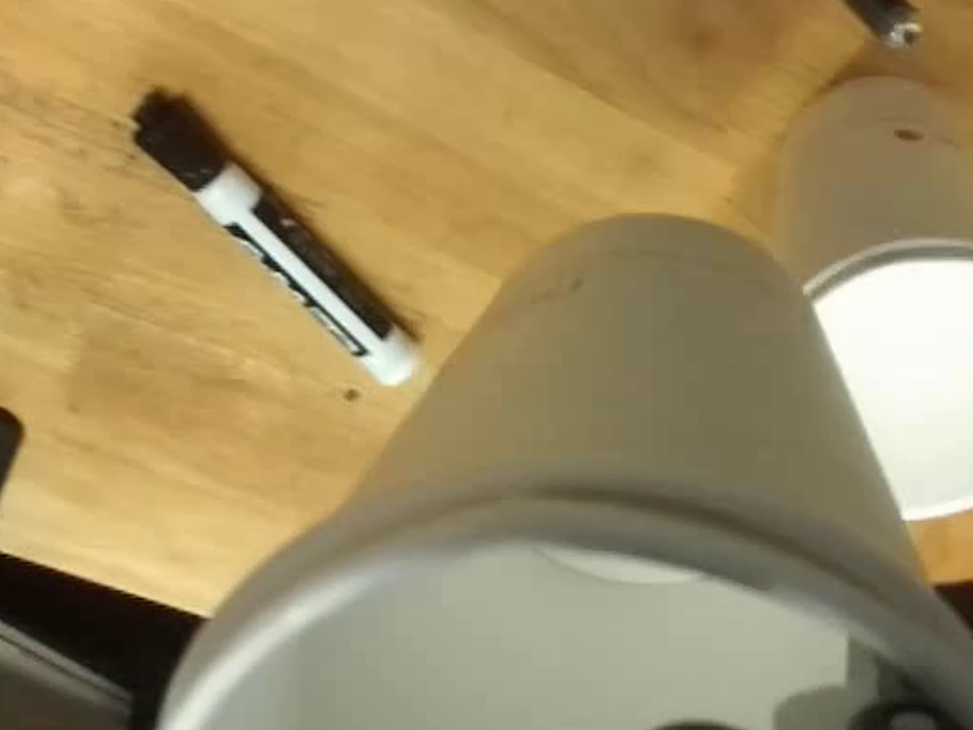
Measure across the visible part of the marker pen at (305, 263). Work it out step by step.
Physical size ≈ 11.9 cm
Edges: (141, 99), (412, 370)
Apparent size = √((412 − 141)² + (370 − 99)²) = 383 px
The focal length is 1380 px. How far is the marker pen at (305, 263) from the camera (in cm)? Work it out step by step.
Distance = focal length × physical size ÷ apparent size = 1380 × 11.9 ÷ 383 = 42.9 cm
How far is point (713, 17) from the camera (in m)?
0.406
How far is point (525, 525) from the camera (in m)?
0.119
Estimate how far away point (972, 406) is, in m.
0.366
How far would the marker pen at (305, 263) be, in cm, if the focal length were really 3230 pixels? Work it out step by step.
Distance = focal length × physical size ÷ apparent size = 3230 × 11.9 ÷ 383 = 100.4 cm
